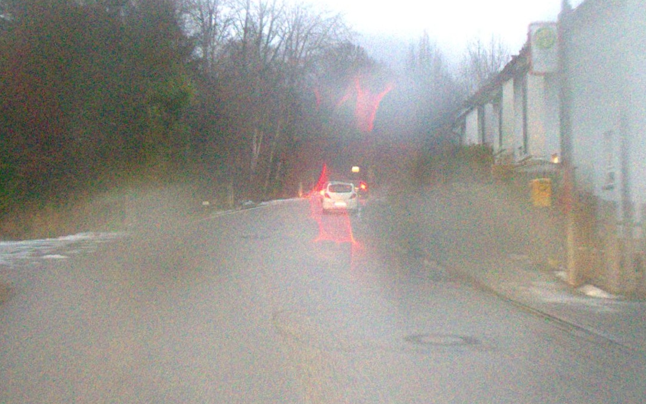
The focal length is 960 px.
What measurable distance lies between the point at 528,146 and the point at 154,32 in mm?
12513

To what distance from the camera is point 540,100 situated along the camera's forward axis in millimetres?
31564

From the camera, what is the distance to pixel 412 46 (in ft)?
204

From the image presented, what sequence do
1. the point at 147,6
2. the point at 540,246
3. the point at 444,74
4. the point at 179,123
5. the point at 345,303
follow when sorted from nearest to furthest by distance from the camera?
the point at 345,303 → the point at 540,246 → the point at 147,6 → the point at 179,123 → the point at 444,74

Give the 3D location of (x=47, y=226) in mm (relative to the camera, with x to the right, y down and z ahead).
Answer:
(-7528, 647, 25835)

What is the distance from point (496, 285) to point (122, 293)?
5597mm

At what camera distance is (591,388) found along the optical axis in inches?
297

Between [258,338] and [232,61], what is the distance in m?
46.9

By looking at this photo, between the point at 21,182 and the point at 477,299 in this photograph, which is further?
the point at 21,182

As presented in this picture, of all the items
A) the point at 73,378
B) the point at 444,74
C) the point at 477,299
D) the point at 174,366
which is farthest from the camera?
the point at 444,74

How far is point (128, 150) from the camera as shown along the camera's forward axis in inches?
1250

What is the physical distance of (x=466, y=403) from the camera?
6.95 meters

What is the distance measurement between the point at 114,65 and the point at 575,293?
16.2 m

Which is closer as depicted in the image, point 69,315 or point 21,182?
point 69,315

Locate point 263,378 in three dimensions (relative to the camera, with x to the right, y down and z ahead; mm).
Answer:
(-470, 1316, 7526)

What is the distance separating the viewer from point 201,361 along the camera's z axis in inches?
319

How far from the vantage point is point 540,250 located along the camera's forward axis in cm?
1734

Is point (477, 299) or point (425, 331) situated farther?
point (477, 299)

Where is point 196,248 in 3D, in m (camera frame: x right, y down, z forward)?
(-2.83, 0.98, 21.28)

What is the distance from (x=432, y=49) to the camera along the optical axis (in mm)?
57613

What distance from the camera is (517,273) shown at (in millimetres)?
15591

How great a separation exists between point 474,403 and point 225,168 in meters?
55.7

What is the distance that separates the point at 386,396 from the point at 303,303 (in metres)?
5.64
